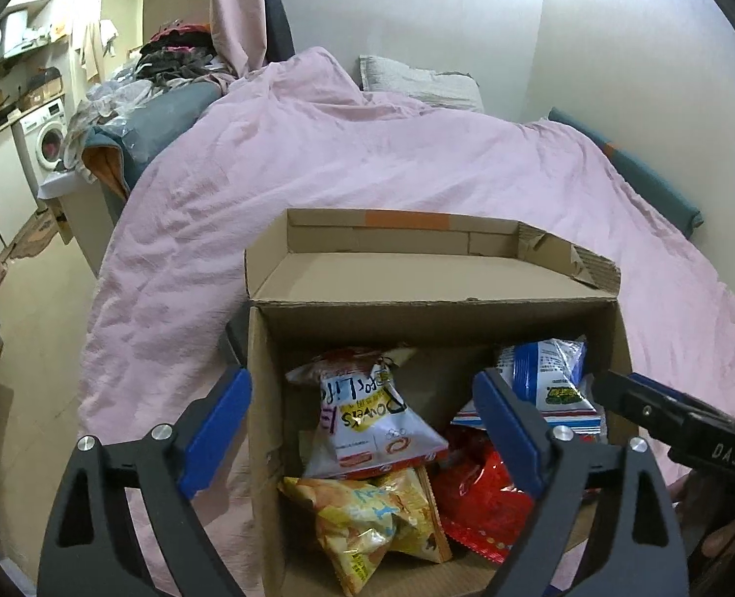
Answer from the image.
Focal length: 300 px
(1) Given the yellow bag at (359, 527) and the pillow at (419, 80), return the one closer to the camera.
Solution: the yellow bag
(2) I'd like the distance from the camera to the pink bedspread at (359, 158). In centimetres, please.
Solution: 61.8cm
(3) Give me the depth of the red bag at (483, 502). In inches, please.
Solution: 6.1in
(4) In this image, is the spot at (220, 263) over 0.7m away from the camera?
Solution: no
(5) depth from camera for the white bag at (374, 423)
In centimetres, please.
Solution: 18.0cm
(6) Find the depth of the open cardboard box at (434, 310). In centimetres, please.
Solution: 17.7cm
